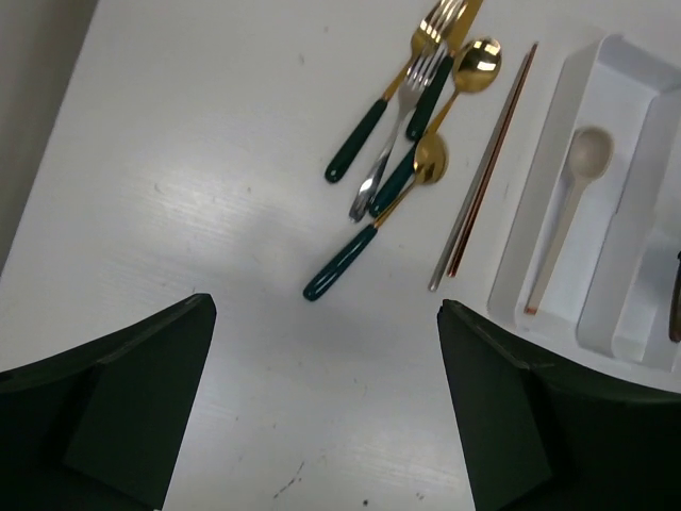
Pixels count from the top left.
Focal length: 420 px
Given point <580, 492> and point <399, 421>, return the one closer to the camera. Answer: Point <580, 492>
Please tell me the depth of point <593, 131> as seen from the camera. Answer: Around 37 centimetres
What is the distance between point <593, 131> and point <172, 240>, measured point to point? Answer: Around 37 centimetres
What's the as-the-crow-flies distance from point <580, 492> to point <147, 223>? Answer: Around 33 centimetres
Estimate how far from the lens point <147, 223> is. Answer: Around 33 centimetres
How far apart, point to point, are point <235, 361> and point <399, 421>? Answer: Around 16 centimetres
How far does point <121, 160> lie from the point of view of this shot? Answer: Around 32 centimetres
